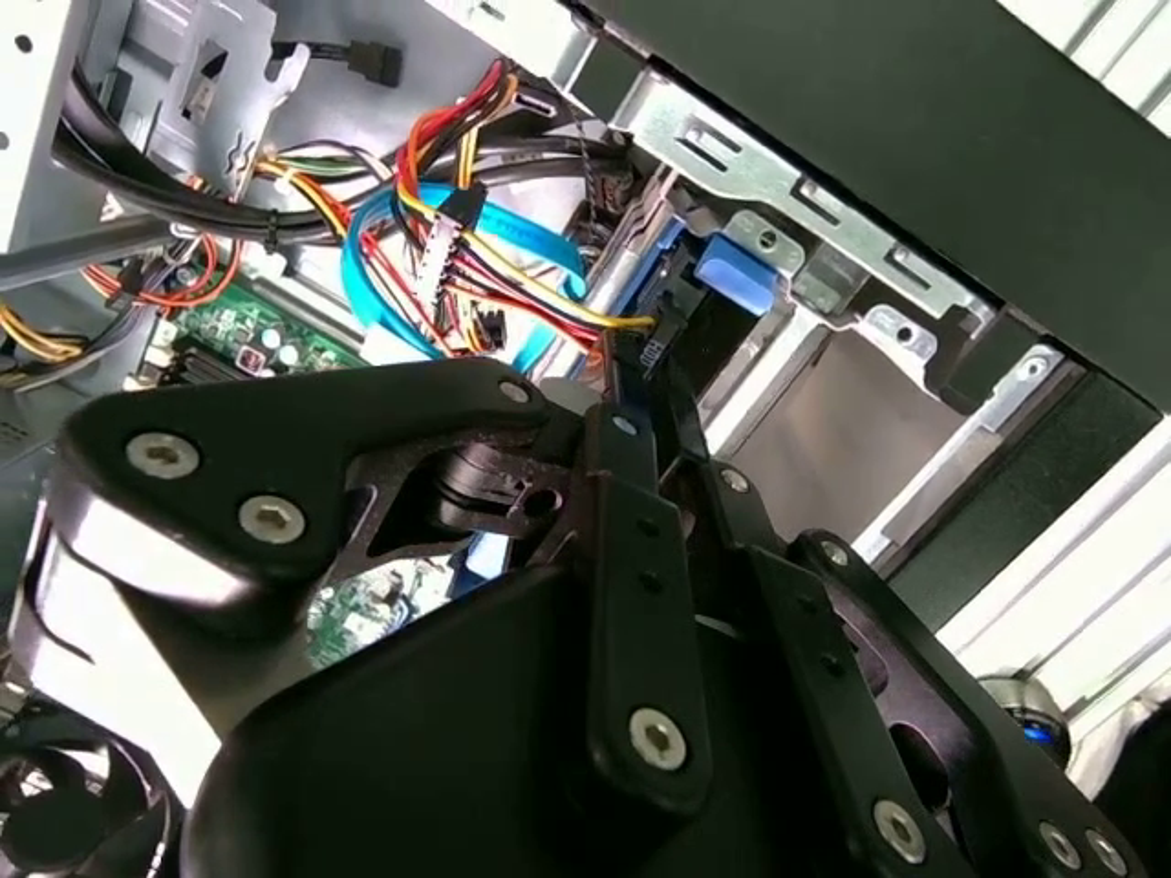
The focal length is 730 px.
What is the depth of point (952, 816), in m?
0.088
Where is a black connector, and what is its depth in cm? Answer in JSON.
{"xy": [376, 63], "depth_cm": 27.4}
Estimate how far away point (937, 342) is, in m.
0.150
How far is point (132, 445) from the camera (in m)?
0.069
